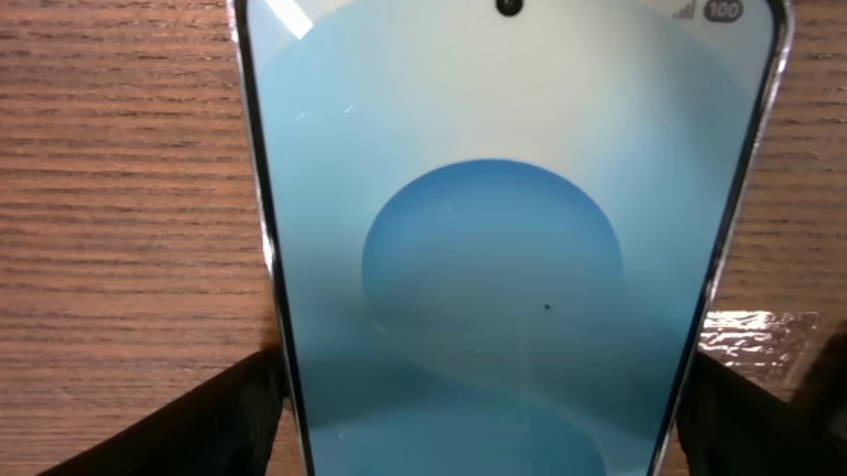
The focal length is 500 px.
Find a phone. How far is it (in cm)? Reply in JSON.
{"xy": [507, 101], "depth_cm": 6.5}
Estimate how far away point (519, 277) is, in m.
0.076
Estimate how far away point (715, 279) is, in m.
0.078
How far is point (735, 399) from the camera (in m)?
0.074
